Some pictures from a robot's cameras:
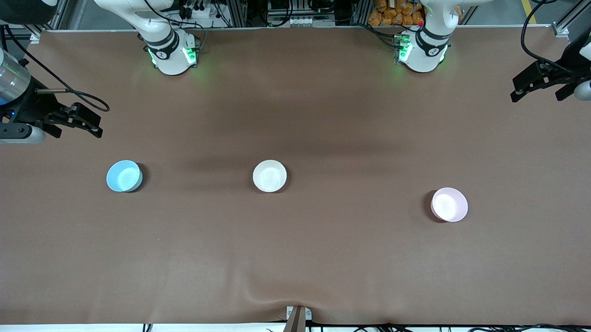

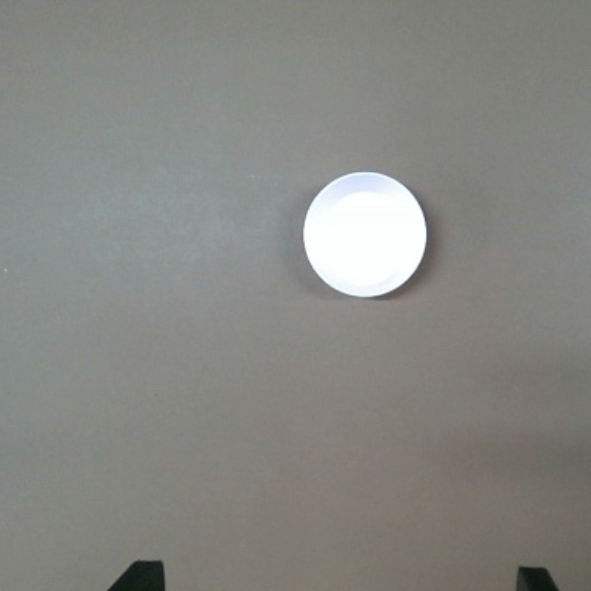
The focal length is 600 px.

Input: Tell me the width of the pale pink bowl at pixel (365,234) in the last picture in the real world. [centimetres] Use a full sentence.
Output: The true width of the pale pink bowl at pixel (365,234) in the last picture is 12.6 centimeters.
